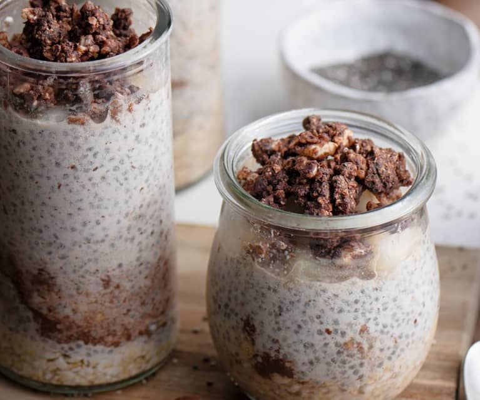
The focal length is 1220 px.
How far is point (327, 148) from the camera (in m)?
0.47
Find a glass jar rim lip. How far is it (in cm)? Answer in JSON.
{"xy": [335, 221], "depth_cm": 44.9}
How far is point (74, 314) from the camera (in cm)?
50.7
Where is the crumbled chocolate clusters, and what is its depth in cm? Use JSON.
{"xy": [322, 185], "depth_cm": 45.8}
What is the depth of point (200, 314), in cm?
57.2
